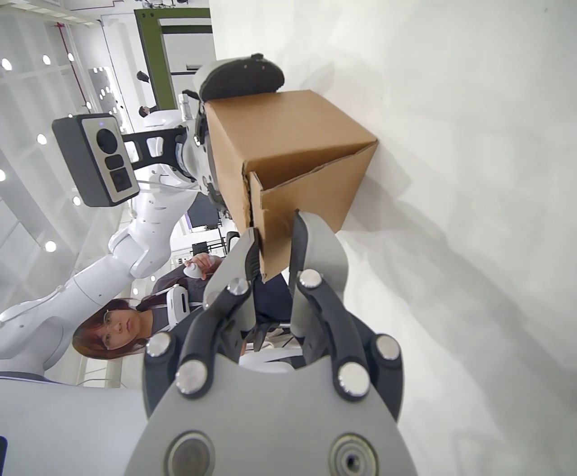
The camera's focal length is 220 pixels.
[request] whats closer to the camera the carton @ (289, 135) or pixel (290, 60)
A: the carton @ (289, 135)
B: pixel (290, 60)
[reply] A
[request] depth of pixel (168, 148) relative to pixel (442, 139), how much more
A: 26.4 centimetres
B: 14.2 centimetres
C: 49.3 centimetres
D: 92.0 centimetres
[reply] B
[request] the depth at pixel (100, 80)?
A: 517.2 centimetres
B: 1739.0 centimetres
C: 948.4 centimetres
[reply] A
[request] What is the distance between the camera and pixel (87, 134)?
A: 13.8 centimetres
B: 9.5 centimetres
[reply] A
